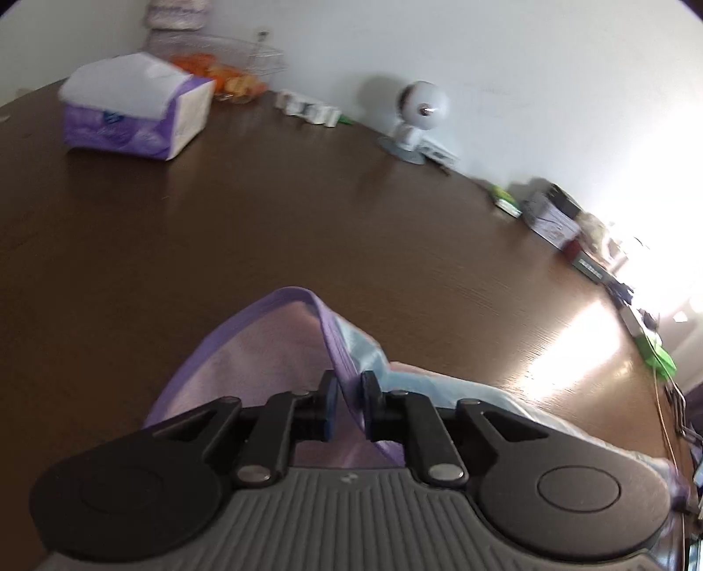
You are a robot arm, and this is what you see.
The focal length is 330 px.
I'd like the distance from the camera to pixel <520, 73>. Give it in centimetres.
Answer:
Roughly 42.9 centimetres.
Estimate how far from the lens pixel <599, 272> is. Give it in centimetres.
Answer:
52.9 centimetres or so.
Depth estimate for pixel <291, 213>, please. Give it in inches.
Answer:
10.9 inches, roughly.
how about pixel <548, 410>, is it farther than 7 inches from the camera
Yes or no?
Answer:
yes
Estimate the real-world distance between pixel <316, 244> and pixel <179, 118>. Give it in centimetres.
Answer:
That's roughly 17.2 centimetres.
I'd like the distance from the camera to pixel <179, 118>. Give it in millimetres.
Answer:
The depth is 228 millimetres.
